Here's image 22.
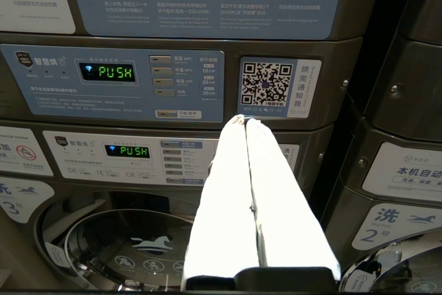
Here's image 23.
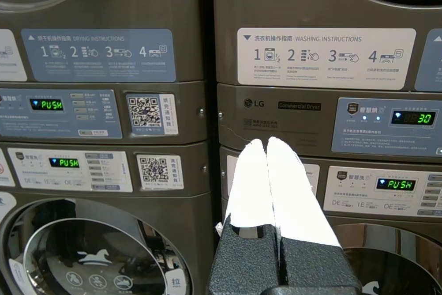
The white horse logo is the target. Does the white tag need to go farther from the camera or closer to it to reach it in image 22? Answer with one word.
Farther.
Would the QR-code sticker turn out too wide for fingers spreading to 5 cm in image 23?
Yes.
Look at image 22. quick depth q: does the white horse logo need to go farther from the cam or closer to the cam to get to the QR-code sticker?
Closer.
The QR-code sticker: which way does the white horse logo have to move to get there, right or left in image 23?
Right.
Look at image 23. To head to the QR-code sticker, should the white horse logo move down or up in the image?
Up.
